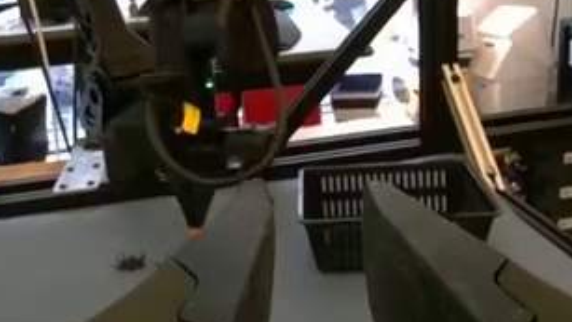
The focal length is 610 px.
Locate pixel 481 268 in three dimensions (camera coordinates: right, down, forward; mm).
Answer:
(22, 12, 72)

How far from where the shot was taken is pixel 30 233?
1.944 feet

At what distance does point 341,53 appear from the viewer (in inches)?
25.93

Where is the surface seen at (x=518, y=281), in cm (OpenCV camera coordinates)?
(2.5, 1.3, 6.9)

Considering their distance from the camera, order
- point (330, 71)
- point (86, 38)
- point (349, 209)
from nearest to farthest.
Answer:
1. point (349, 209)
2. point (86, 38)
3. point (330, 71)

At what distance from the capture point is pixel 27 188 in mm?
673

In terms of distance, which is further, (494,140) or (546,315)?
(494,140)

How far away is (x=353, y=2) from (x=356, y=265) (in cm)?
310.8

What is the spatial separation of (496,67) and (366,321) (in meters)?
2.989

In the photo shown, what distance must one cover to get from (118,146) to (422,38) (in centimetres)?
34.8

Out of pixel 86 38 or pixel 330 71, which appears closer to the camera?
pixel 86 38

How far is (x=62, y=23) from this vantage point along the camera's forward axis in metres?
0.995

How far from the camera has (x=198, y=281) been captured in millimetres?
68

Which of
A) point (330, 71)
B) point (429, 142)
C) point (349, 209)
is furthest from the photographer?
point (429, 142)

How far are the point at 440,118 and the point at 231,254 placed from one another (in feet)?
2.142

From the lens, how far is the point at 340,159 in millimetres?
699

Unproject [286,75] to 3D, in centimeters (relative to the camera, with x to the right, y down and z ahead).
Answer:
(-0.2, -15.0, 104.0)

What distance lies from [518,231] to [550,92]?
10.453 feet

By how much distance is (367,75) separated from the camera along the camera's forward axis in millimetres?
3189

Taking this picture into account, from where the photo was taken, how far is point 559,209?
2.481 feet

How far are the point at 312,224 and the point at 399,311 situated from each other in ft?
1.269

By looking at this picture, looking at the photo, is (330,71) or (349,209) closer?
(349,209)

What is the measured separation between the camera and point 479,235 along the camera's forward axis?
47.6 cm
